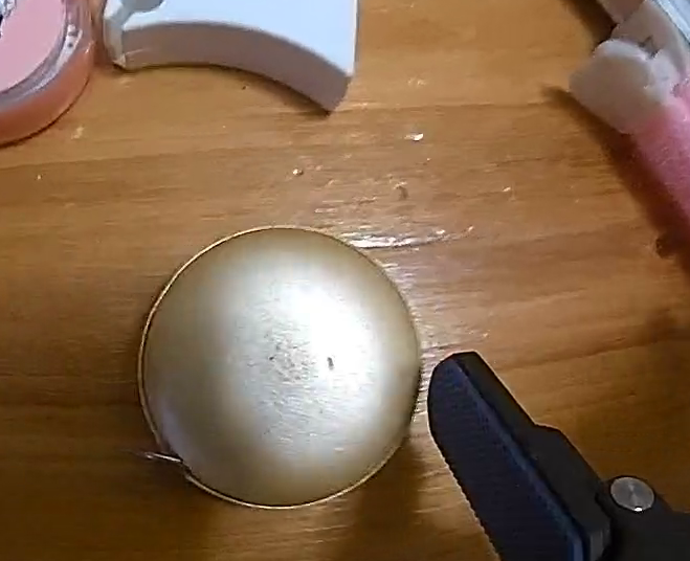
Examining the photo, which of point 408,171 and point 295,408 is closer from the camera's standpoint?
point 295,408

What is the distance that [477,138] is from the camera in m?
0.150

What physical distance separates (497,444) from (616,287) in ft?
0.248

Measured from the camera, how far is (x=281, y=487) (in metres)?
0.112

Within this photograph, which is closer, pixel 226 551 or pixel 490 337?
pixel 226 551

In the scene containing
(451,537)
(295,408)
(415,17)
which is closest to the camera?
(295,408)

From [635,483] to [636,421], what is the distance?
0.238ft

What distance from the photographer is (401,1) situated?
0.153 meters

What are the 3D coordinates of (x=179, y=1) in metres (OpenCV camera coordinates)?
(-0.032, -0.056, 0.118)

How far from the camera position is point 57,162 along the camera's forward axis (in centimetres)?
12.4

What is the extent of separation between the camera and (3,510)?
0.110 m

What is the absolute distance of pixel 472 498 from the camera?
105 mm

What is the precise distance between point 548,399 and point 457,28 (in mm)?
93

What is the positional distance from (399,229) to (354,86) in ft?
0.114

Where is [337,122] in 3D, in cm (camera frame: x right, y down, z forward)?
(-0.1, -3.5, 14.2)

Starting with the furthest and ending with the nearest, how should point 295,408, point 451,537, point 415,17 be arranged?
point 415,17
point 451,537
point 295,408

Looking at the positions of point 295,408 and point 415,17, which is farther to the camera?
point 415,17

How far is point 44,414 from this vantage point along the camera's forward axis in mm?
116

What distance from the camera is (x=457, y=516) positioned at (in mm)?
134

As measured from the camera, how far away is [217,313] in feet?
0.359

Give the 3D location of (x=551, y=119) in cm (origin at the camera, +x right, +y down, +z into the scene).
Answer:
(5.5, -3.8, 15.7)

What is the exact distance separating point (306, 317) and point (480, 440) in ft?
0.122

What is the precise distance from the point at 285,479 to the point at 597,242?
9.5 cm
